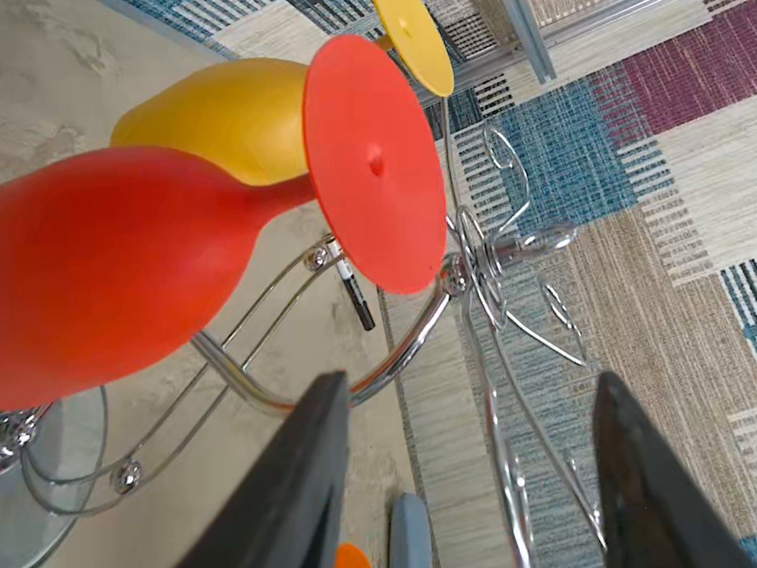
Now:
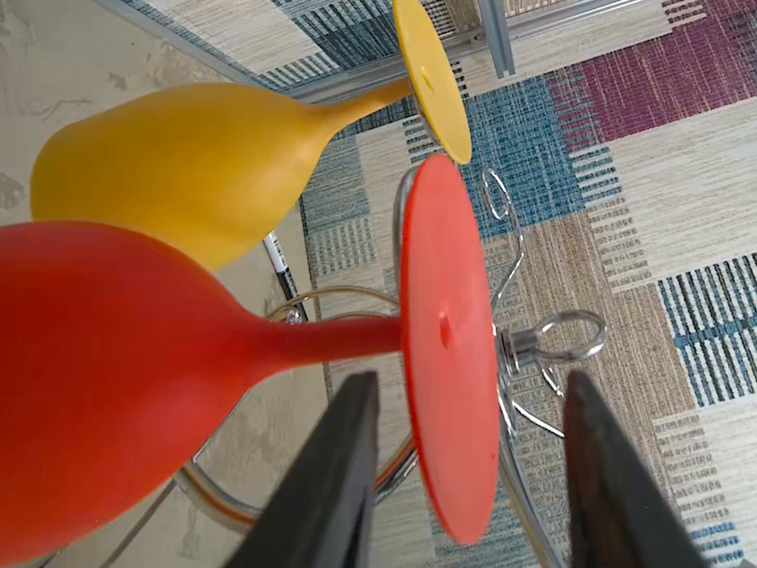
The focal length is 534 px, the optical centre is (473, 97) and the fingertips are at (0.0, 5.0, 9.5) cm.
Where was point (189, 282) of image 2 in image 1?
[201, 162]
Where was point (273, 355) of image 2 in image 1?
[261, 206]
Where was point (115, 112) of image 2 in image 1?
[170, 88]
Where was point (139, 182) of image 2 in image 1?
[183, 131]
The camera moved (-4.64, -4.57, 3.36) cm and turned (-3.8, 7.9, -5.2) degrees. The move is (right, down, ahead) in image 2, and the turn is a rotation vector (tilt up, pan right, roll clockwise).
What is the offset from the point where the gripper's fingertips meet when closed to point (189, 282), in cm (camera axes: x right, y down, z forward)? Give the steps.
Same point in image 1: (201, 162)
Lens distortion: small
Corrected for the turn = (201, 162) rotated by (3.8, -7.9, 5.2) degrees = (99, 100)
Disparity in y = 100 - 282 = -182 px
Pixels from centre = 100 - 97 = 3 px
Depth = (focal length × move down - pixels from centre × move ahead) / disparity = (534 × (-4.57) - 3 × 3.36) / (-182) = (-2440.38 - 10.08) / (-182) = -2450.46 / (-182) = 13.5 cm
Right of the camera ≈ -7.2 cm
Down from the camera ≈ 4.4 cm
Offset = (right, down, depth) - fingertips = (-7.2, 4.4, 13.5) - (0.0, 5.0, 9.5) = (-7.2, -0.6, 4.0) cm
Between the fingers? no
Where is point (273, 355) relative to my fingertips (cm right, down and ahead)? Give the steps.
Same point in image 1: (261, 206)
Lens distortion: small
Corrected for the turn = (261, 206) rotated by (3.8, -7.9, 5.2) degrees = (165, 152)
Disparity in y = 152 - 355 = -203 px
Pixels from centre = 152 - 97 = 55 px
Depth = (focal length × move down - pixels from centre × move ahead) / disparity = (534 × (-4.57) - 55 × 3.36) / (-203) = (-2440.38 - 184.8) / (-203) = -2625.18 / (-203) = 12.9 cm
Right of the camera ≈ -4.8 cm
Down from the camera ≈ 5.8 cm
Offset = (right, down, depth) - fingertips = (-4.8, 5.8, 12.9) - (0.0, 5.0, 9.5) = (-4.8, 0.8, 3.4) cm
Between the fingers? no
